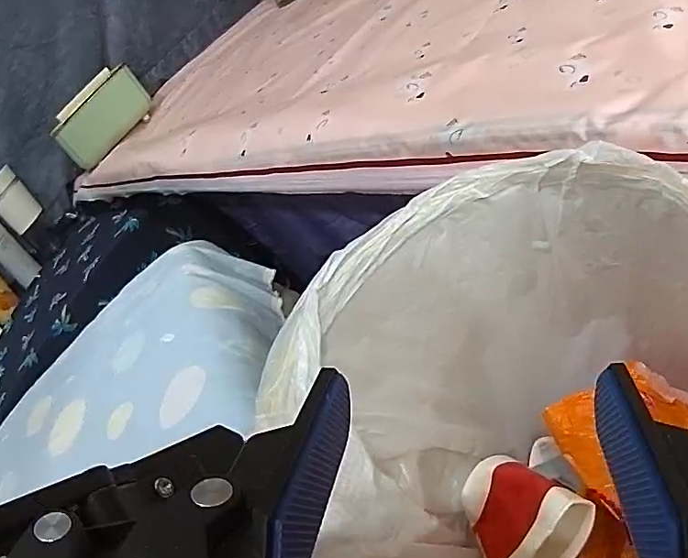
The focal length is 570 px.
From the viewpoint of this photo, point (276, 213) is 879 mm away.
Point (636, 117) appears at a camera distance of 239 mm.
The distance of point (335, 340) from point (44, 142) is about 1002 mm.
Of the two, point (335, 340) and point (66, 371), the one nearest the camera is point (335, 340).
